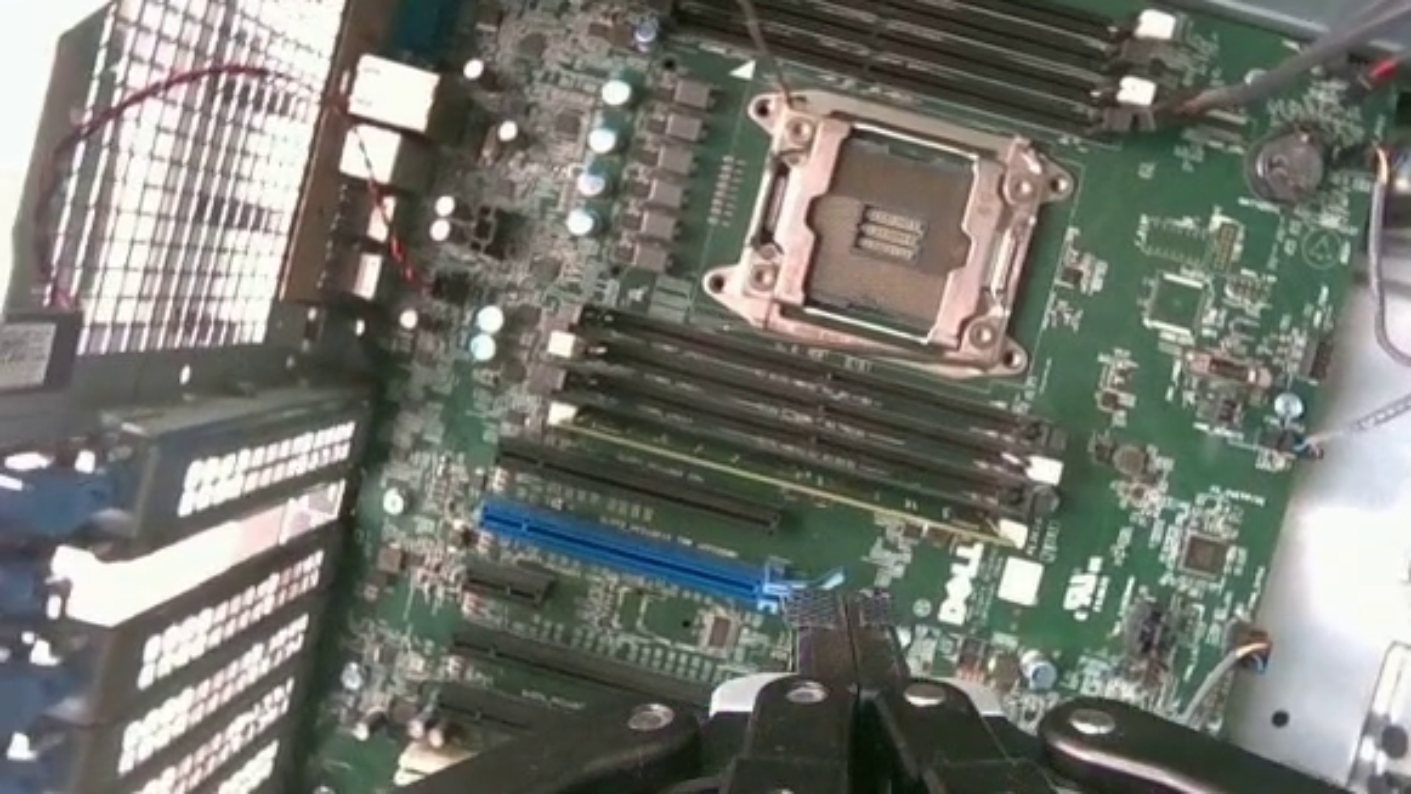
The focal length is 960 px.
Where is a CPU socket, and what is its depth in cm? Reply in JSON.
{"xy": [897, 217], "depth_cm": 29.7}
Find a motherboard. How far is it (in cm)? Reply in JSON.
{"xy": [826, 270], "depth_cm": 29.7}
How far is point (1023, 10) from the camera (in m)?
0.293
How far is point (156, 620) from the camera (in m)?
0.212
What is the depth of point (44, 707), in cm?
19.0
